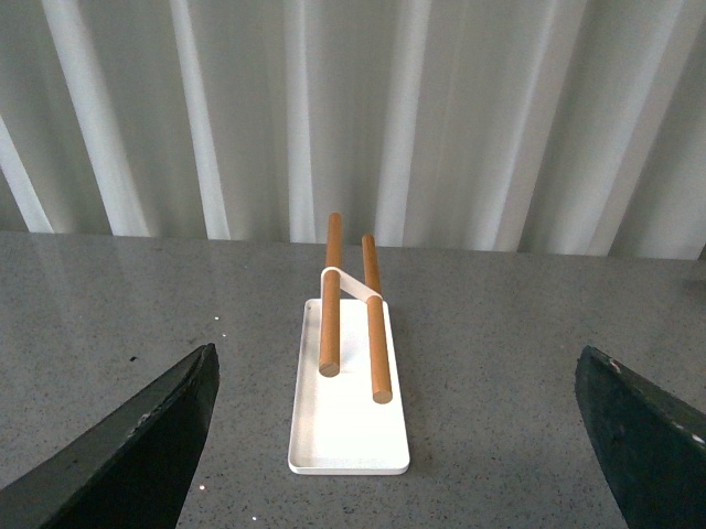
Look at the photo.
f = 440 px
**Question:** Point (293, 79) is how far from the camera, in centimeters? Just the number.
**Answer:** 59

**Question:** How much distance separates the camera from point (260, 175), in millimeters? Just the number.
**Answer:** 705

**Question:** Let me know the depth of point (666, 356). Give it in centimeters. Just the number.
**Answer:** 53

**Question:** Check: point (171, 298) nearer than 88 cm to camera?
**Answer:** Yes

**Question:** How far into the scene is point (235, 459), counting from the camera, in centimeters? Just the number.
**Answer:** 39

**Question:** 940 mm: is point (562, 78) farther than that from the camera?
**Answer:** No

